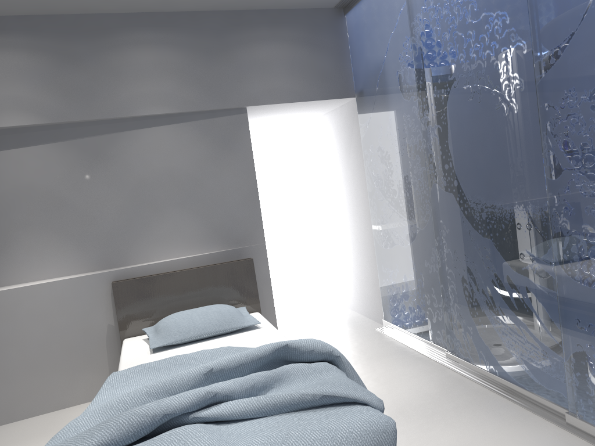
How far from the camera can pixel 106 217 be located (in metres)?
3.83

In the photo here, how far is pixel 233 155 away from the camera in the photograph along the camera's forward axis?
409cm

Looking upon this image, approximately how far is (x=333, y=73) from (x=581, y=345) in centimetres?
284

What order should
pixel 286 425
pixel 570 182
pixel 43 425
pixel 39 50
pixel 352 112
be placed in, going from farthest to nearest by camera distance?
pixel 352 112 > pixel 39 50 > pixel 43 425 > pixel 570 182 > pixel 286 425

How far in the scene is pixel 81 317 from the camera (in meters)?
3.65

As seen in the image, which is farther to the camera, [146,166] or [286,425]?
[146,166]

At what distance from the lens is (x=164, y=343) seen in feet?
10.5

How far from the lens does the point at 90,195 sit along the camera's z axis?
380cm

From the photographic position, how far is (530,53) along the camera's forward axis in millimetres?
2382

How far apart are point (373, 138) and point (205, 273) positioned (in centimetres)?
169

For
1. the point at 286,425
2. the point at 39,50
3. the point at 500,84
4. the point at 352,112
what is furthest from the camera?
the point at 352,112

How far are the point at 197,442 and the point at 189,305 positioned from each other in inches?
82.8

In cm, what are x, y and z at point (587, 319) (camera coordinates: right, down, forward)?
(128, 42, 227)

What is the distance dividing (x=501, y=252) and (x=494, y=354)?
0.64m

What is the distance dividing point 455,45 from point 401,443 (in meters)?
2.16

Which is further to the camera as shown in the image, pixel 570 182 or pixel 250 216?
pixel 250 216

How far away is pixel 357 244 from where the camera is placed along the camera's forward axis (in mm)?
4846

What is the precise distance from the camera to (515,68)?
8.16ft

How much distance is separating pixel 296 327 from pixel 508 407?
2.41 meters

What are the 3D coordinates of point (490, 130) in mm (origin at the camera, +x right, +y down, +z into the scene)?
(1024, -491, 2730)

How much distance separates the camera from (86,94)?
371 centimetres

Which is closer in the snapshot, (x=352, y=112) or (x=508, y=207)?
(x=508, y=207)

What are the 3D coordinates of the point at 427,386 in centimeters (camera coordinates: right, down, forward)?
(80, 100, 316)
